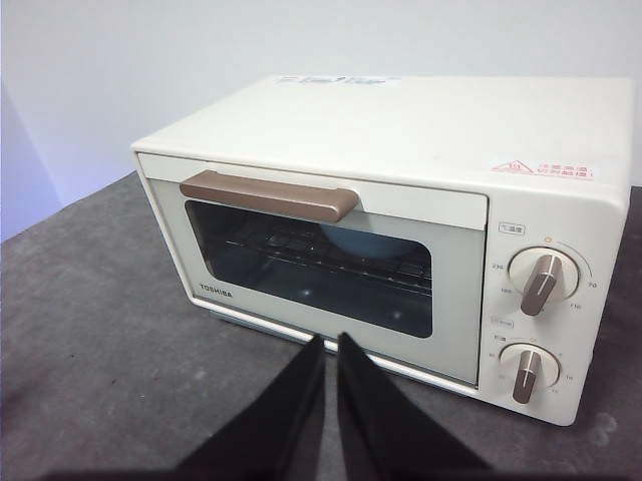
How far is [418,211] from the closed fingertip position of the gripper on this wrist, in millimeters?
165

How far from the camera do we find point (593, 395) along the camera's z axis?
1.173 ft

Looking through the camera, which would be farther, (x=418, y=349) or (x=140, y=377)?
(x=140, y=377)

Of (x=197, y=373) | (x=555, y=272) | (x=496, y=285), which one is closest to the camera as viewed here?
(x=555, y=272)

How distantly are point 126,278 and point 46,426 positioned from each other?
8.42 inches

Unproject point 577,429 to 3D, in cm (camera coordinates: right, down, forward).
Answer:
(18.3, 14.1, 33.5)

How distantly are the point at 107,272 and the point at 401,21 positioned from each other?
51.5 centimetres

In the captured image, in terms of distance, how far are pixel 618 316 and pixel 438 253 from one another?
0.828 feet

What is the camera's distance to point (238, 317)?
44.6cm

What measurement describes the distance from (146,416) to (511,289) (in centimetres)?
31.8

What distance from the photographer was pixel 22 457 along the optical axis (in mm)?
372

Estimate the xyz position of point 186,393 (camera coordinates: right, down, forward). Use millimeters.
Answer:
(-129, 139, 409)

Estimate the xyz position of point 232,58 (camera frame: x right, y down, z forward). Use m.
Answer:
(-0.160, -0.299, 0.751)

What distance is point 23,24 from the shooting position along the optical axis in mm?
911

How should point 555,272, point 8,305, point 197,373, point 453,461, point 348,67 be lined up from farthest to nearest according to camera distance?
point 348,67 > point 8,305 > point 197,373 > point 555,272 > point 453,461

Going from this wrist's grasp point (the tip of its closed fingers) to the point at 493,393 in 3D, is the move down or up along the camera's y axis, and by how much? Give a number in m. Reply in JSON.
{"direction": "down", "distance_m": 0.081}

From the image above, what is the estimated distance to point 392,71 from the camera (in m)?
0.656

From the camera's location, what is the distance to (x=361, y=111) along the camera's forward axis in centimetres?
37.7

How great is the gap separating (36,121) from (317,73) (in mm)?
746

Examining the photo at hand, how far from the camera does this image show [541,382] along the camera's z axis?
0.962 ft

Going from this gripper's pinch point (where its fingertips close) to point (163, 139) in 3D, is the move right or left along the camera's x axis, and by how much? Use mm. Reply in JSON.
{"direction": "left", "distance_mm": 137}

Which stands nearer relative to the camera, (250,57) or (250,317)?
(250,317)

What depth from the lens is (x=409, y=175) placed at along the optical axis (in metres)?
0.265

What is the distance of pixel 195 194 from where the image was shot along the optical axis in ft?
1.089

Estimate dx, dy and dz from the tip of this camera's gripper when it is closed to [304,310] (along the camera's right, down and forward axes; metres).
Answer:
(-0.022, 0.032, 0.271)

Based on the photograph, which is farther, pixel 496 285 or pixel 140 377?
pixel 140 377

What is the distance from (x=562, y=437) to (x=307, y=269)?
0.235 metres
